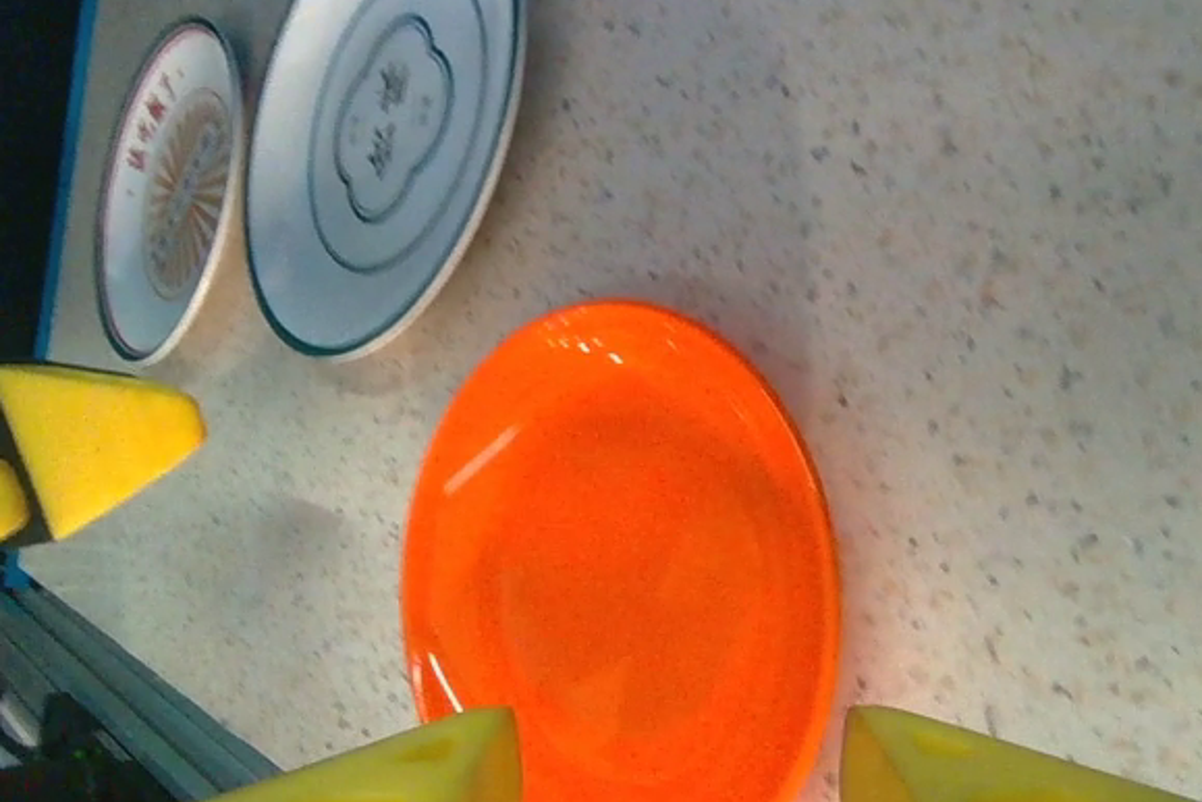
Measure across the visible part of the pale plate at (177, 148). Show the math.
Physical span ≈ 17.7 cm
Edges: (136, 363), (205, 20)
Span in pixels = √((205 - 136)² + (363 - 20)²) = 350 px
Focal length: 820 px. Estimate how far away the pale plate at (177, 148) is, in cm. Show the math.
Distance = focal length × physical span / span in pixels = 820 × 17.7 / 350 = 41.5 cm
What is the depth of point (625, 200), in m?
0.24
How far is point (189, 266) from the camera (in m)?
0.42
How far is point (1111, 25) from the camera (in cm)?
15.7
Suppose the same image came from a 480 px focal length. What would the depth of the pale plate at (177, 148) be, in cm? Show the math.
Distance = focal length × physical span / span in pixels = 480 × 17.7 / 350 = 24.3 cm
